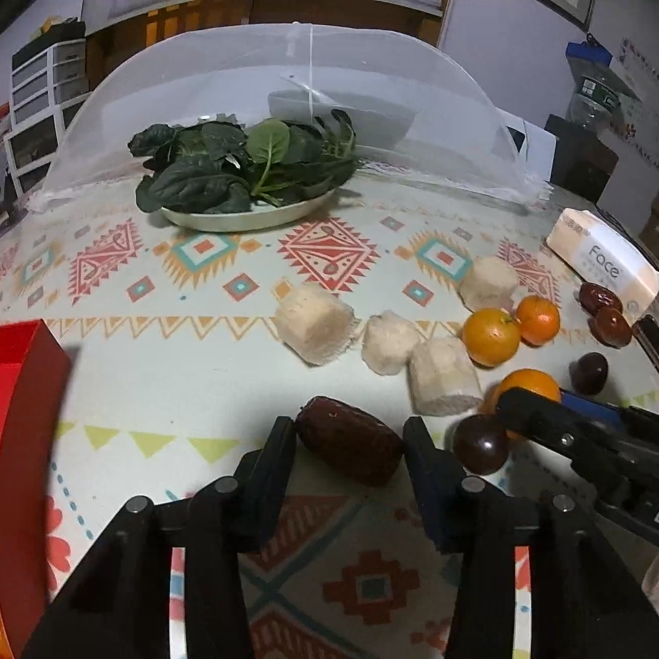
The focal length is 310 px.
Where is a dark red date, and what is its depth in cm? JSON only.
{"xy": [351, 447], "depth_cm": 10.8}
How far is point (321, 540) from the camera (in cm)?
10.4
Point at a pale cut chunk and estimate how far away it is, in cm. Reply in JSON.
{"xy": [444, 375], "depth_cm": 12.9}
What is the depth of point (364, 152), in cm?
29.8
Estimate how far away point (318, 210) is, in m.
0.25
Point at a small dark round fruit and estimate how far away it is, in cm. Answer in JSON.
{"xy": [480, 444], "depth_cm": 11.7}
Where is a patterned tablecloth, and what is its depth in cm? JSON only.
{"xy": [190, 355], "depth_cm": 14.6}
